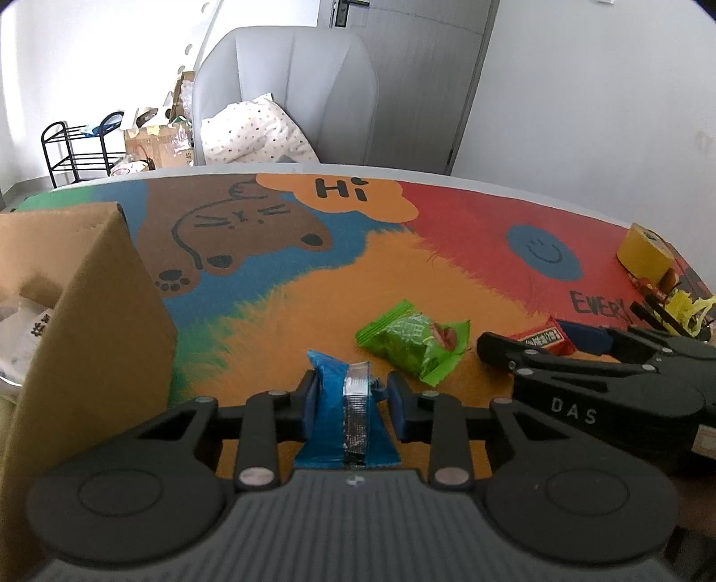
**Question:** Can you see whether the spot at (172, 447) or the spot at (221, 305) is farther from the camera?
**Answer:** The spot at (221, 305).

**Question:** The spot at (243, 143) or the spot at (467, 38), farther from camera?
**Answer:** The spot at (467, 38).

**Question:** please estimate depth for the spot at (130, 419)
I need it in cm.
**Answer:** 9.3 cm.

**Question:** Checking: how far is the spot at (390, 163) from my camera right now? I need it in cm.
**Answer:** 178.8 cm.

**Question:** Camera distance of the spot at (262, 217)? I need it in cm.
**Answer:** 26.7 cm.

